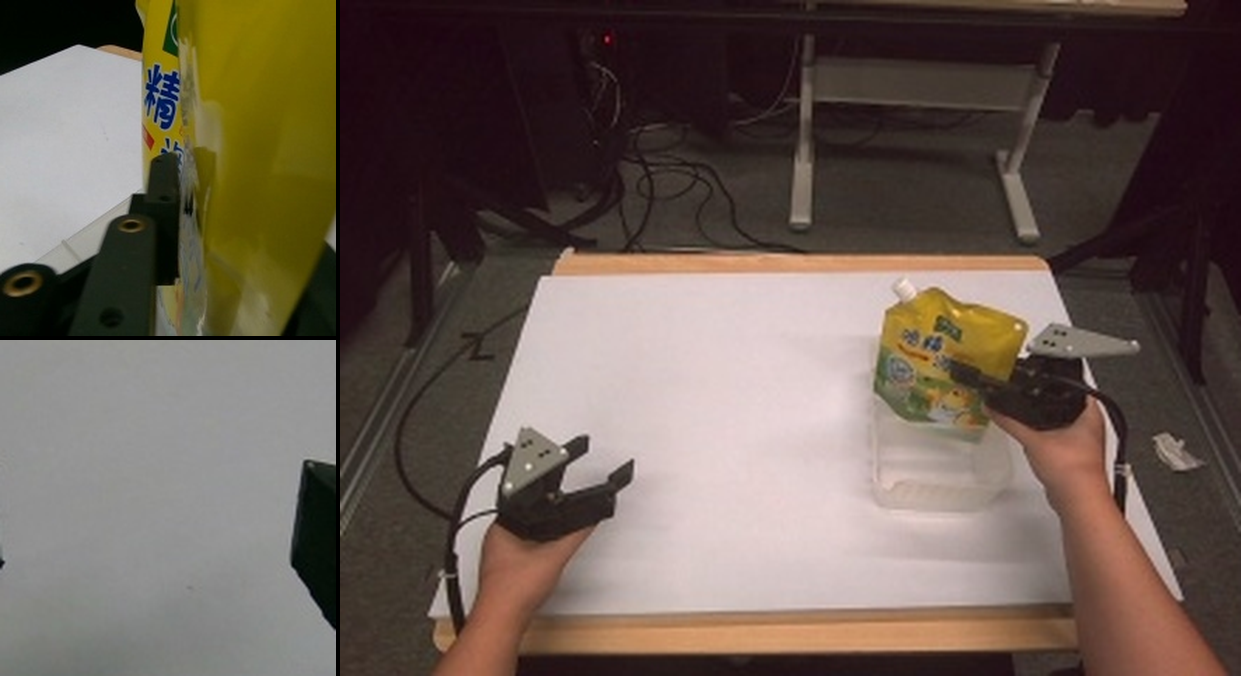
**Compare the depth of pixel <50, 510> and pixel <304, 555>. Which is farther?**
pixel <50, 510>

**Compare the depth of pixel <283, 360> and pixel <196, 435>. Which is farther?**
pixel <283, 360>

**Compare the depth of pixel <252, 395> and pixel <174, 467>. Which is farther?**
pixel <252, 395>

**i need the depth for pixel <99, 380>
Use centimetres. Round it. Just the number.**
25

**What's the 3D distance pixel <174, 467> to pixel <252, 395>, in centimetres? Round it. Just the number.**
7

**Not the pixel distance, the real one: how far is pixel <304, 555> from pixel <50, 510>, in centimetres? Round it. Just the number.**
11

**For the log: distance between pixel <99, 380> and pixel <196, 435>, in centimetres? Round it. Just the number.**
6

